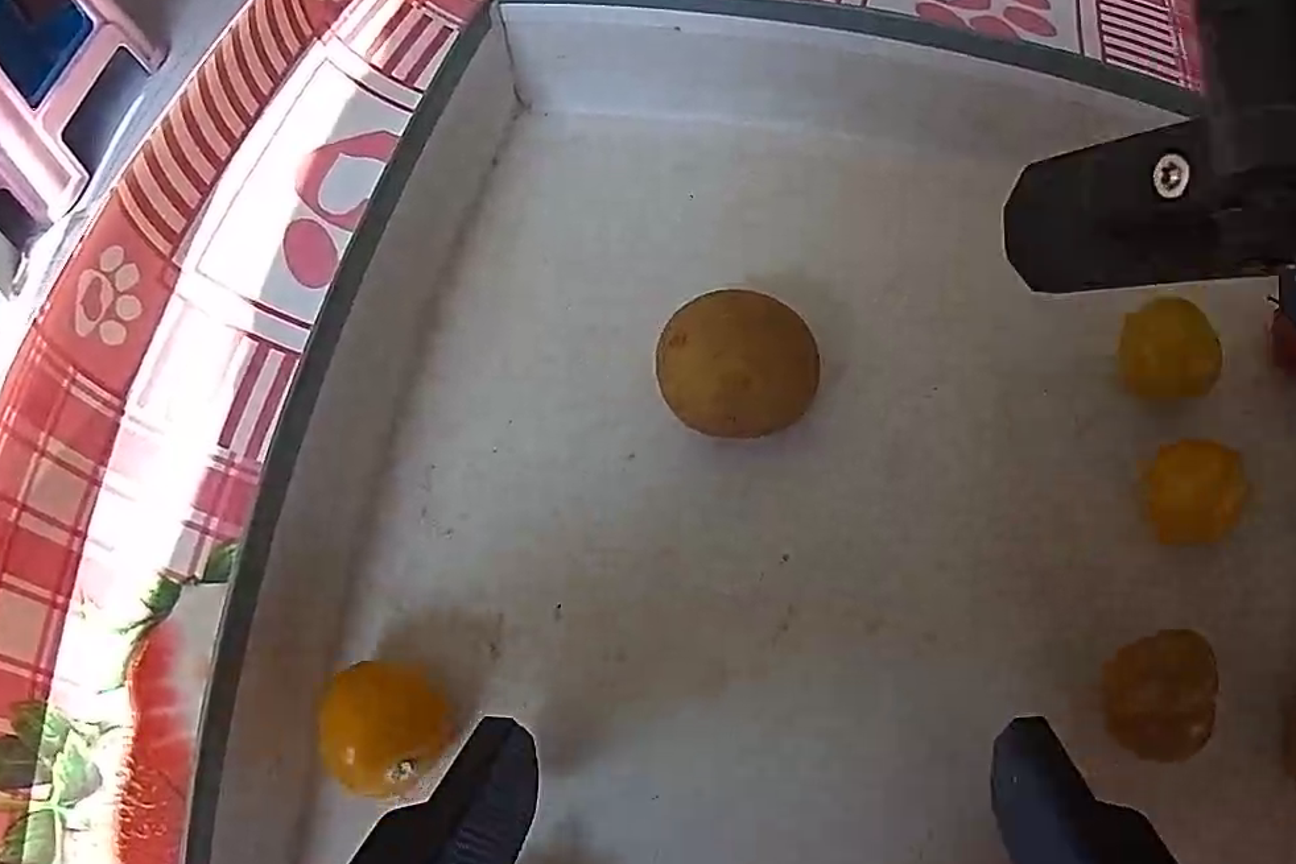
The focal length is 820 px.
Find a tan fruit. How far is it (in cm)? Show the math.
Pixel: (738, 363)
Edges: (656, 363), (818, 363)
Size in the image = 818 - 656 = 162 px
Real size: about 2.7 cm
Depth = focal length * real size / size in the image = 820 * 2.7 / 162 = 13.7 cm
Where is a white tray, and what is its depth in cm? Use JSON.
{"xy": [767, 661], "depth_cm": 13.5}
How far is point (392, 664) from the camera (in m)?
0.12
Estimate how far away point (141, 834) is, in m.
0.11
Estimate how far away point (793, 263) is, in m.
0.16
